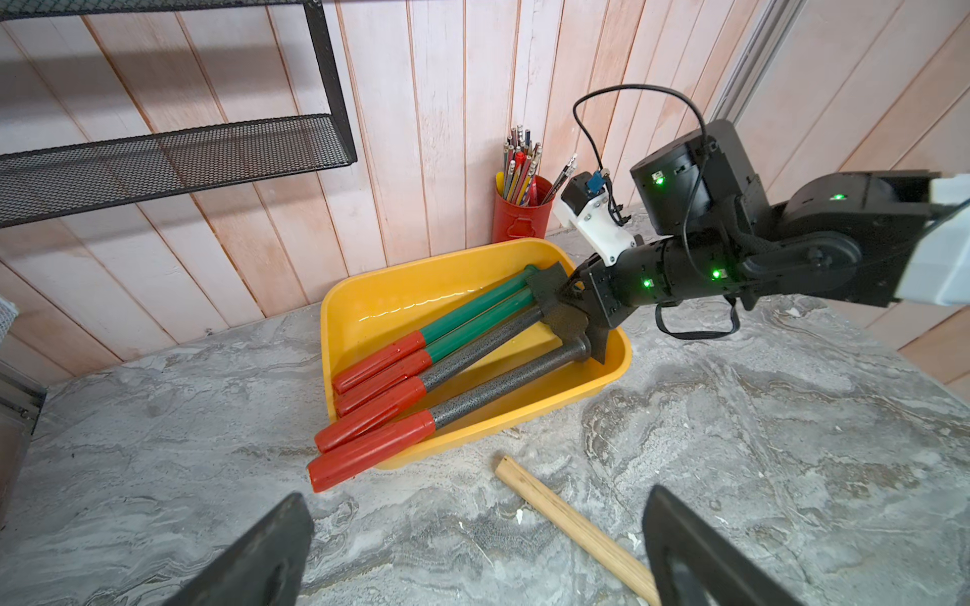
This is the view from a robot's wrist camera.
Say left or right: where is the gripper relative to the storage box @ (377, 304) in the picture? Right
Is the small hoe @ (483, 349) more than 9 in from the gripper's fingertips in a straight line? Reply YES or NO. YES
